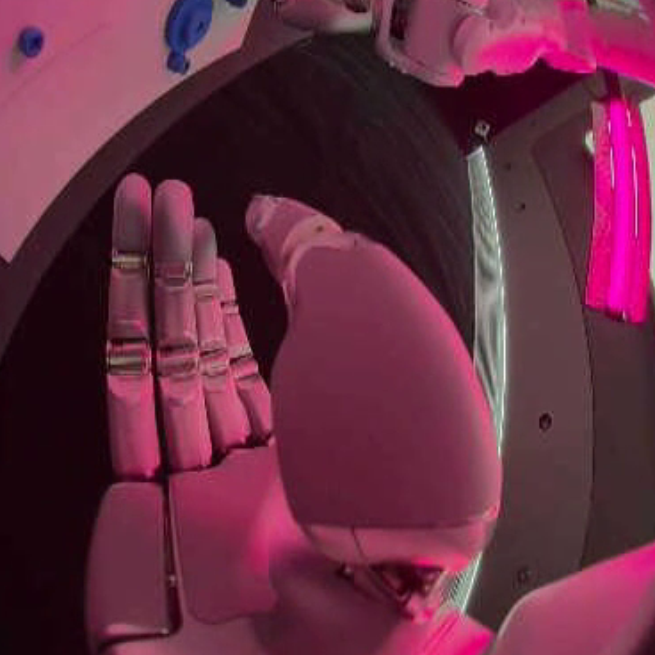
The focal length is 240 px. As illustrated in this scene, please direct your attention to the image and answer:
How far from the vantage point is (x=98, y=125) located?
12.1 centimetres

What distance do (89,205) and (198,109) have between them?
0.225 metres

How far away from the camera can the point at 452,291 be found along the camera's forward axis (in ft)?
4.333

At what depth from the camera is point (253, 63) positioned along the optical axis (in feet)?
1.204

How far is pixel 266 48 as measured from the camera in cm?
35.7

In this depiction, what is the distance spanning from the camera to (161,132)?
24.4cm

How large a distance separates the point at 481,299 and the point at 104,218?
192.9 centimetres

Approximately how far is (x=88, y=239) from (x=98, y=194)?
0.155ft

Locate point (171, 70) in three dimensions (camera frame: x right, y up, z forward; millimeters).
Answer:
(-158, 221, 160)

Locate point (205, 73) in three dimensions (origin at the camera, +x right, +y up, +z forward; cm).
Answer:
(-17.8, 31.6, 25.6)

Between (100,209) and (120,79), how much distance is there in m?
0.143

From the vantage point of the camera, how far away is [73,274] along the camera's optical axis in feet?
0.567

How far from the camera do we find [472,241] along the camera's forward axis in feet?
5.790

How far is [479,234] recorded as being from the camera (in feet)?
5.873

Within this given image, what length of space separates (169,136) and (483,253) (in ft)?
6.831

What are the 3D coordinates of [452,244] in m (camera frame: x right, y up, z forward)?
(0.833, 0.414, 1.445)

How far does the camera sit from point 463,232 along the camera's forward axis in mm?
1647
